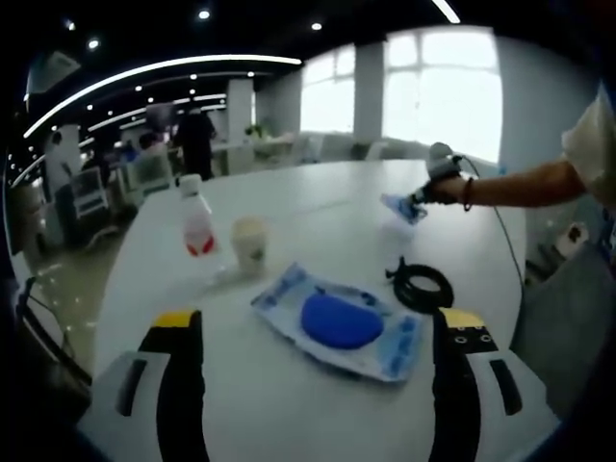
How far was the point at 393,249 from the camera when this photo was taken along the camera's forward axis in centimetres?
40.6

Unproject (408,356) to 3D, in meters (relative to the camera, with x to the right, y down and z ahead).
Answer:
(0.097, 0.138, 0.167)

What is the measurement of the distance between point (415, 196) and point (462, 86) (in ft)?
7.816

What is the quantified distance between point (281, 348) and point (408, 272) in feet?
0.790

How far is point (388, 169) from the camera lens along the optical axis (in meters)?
1.197

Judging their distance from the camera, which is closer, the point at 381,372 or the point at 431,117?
the point at 381,372

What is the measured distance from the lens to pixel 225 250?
387 millimetres

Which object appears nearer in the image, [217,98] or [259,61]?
[259,61]

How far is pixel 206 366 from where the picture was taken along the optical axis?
170 mm

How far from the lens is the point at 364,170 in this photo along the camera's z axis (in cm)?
111.2

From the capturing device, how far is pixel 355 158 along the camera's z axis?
2.657 metres

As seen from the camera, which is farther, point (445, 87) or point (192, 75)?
point (192, 75)

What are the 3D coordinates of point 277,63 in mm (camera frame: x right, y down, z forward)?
(-1016, -4255, 4036)

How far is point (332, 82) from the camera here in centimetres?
321.1

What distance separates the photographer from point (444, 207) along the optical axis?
0.653 metres

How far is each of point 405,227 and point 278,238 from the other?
321 millimetres

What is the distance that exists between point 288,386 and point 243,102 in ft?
19.745

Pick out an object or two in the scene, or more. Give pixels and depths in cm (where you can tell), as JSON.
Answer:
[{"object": "paper cup", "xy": [250, 246], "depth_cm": 29.8}, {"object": "red label", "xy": [196, 227], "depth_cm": 24.9}, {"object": "coiled black cable", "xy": [423, 286]}]
